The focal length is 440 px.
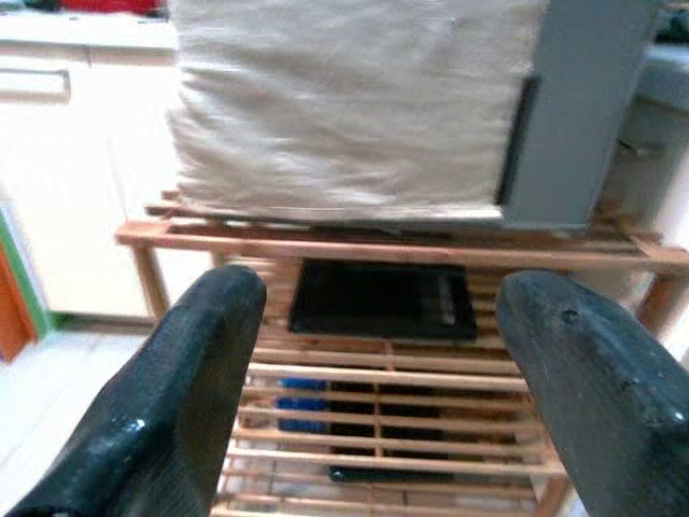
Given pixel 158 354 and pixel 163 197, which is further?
pixel 163 197

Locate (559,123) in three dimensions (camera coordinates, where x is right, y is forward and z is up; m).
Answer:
(0.196, 0.398, 0.120)

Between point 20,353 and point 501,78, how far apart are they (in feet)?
4.68

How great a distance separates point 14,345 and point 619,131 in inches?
58.61

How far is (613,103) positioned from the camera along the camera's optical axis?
0.39 meters

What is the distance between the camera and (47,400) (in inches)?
43.12

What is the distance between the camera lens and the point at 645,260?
0.45m

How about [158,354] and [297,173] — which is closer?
[158,354]

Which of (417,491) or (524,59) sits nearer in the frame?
(524,59)

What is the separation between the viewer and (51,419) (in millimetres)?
1044

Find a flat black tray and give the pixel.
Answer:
(382, 298)

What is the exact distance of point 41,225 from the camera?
3.641 ft

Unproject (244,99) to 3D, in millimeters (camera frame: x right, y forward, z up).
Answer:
(-95, 410, 145)

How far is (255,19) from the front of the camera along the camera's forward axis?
0.38 m

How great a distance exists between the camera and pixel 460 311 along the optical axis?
2.180 feet

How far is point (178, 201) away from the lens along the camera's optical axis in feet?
1.66

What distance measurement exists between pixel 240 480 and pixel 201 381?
90.9cm

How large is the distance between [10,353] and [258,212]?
3.859ft
